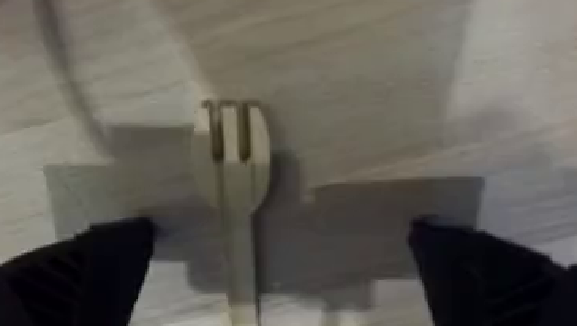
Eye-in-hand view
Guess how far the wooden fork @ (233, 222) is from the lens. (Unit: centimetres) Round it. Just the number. 20
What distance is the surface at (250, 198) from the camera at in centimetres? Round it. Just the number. 20
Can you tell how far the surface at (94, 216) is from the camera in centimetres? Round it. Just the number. 20
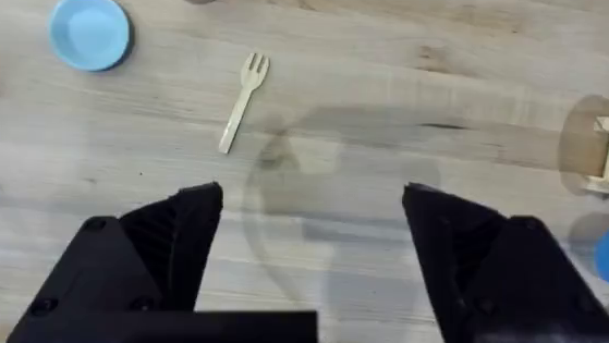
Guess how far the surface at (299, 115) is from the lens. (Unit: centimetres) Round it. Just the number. 43
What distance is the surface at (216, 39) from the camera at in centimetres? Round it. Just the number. 42
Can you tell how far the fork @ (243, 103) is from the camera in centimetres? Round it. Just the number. 43
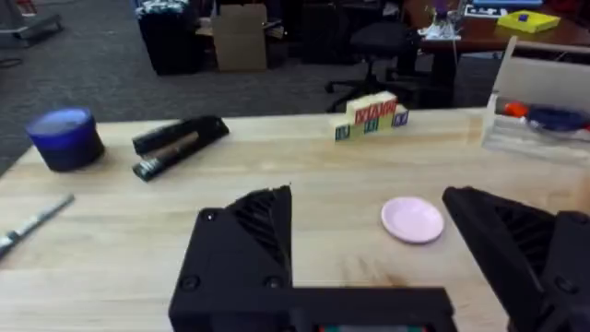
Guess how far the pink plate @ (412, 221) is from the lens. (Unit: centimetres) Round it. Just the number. 45
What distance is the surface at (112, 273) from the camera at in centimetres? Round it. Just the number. 41
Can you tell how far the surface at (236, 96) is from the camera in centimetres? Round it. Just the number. 262
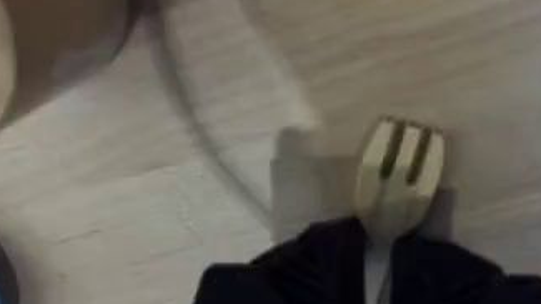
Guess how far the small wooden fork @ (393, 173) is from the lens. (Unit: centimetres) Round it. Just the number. 20
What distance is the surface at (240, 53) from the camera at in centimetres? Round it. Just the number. 19
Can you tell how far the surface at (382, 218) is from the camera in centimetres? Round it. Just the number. 20
